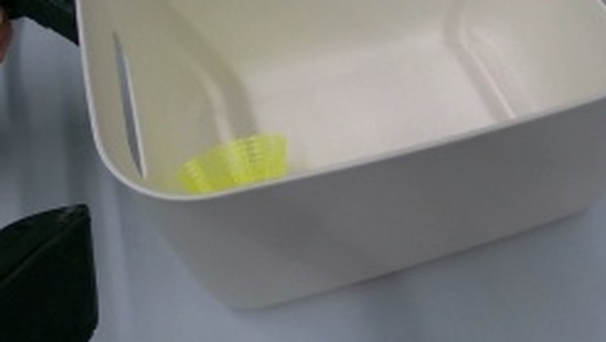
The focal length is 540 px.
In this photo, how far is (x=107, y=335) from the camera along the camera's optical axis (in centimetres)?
29.2

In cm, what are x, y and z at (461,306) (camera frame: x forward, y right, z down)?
(29.4, 8.8, 7.5)

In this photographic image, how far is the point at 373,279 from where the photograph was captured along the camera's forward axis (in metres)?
0.304

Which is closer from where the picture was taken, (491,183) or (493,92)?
(491,183)

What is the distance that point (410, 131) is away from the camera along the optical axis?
1.150ft

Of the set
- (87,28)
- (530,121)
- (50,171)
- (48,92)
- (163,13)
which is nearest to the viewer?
(530,121)

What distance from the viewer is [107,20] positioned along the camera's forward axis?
0.814 feet

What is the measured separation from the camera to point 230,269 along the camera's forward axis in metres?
0.230

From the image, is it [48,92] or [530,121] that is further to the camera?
[48,92]

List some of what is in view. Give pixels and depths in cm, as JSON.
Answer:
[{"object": "bin", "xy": [420, 195], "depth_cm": 20.7}]

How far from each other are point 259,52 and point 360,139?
91mm

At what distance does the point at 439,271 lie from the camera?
0.999ft

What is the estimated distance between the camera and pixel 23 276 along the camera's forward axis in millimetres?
68

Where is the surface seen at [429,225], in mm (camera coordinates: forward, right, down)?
(243, 58, 25)

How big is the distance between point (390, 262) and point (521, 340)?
3.35 inches

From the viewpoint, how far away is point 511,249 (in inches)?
12.21

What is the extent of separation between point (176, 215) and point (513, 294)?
0.678 feet

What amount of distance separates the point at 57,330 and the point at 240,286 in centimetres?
17.9
